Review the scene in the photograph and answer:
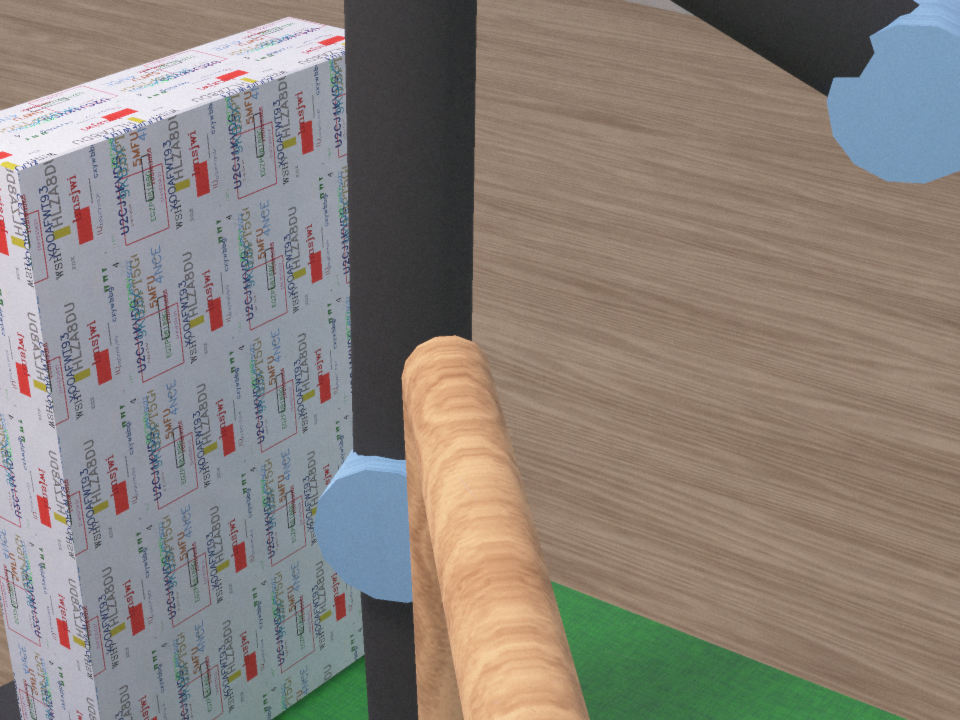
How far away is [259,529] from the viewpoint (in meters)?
0.779

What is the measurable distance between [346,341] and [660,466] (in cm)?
151.2

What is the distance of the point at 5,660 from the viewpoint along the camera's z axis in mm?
1931

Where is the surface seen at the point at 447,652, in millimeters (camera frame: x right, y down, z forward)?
(-10, 92, 556)

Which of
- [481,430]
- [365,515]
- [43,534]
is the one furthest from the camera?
[43,534]

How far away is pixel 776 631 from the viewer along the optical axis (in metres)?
1.944

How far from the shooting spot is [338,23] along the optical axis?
13.454 ft

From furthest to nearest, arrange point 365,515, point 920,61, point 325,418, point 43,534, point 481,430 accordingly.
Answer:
point 325,418
point 43,534
point 365,515
point 920,61
point 481,430

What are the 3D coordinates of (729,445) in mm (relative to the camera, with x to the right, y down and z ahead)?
(325, 111, 2312)

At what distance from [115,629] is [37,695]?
0.208 ft

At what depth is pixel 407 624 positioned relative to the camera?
2.195 feet

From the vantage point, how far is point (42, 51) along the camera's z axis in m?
3.958

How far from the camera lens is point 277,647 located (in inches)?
31.96

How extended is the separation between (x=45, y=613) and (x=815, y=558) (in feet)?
4.799

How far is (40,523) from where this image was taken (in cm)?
70.5

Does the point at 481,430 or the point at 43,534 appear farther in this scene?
the point at 43,534

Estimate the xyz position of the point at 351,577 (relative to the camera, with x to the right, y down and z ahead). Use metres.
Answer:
(-0.047, 0.080, 0.654)

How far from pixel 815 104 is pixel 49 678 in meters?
2.960

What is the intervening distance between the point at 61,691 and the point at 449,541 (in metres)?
0.370

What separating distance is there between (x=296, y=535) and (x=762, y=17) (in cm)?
33.9

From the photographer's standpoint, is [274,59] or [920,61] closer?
[920,61]

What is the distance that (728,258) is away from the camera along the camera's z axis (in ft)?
9.349
